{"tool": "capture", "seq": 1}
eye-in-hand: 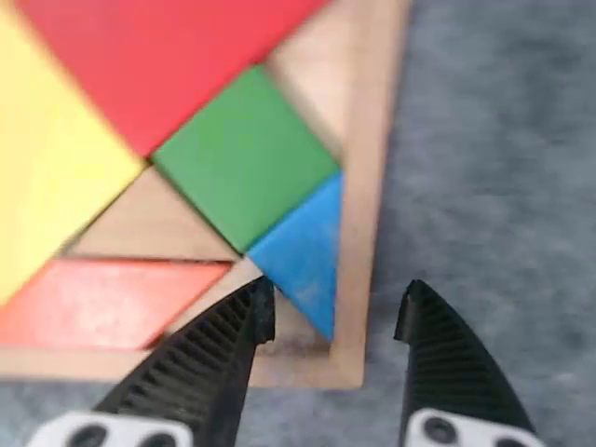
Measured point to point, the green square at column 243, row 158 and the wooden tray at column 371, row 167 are 3.8 cm apart.
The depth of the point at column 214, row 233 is 12.9 cm.
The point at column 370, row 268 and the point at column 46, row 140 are 10.4 cm apart.
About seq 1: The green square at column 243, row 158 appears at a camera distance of 12.4 cm.
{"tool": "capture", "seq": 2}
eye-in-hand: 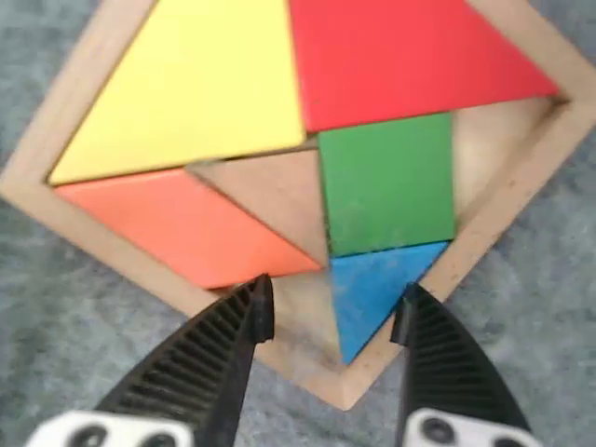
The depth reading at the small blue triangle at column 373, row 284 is 13.2 cm.
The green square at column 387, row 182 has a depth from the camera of 12.5 cm.
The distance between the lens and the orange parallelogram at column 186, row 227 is 13.1 cm.
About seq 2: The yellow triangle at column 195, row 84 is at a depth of 12.1 cm.
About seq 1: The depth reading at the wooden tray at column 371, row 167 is 12.3 cm.
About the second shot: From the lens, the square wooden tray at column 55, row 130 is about 12.4 cm away.
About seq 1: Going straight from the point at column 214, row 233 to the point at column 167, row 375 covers 4.8 cm.
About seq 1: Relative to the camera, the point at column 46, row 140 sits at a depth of 12.5 cm.
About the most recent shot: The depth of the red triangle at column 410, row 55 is 11.7 cm.
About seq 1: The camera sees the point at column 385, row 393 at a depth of 13.7 cm.
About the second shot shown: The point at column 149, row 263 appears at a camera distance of 13.3 cm.
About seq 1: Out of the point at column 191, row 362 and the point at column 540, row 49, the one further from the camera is the point at column 540, row 49.
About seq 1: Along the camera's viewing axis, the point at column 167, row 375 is 9.2 cm out.
